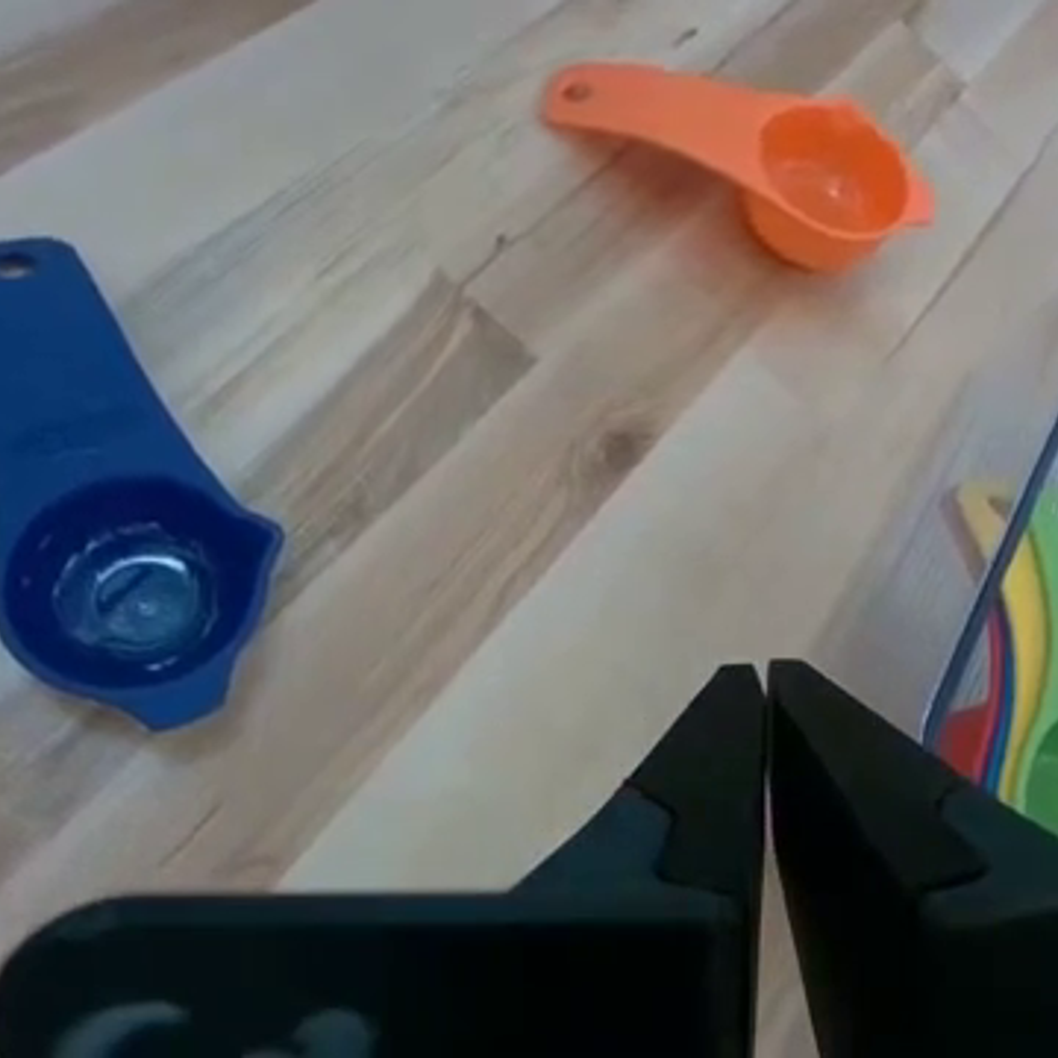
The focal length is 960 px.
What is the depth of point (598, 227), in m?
0.32
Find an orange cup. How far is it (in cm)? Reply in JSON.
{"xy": [830, 186], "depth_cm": 35.5}
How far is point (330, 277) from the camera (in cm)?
27.4
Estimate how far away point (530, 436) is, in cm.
28.4
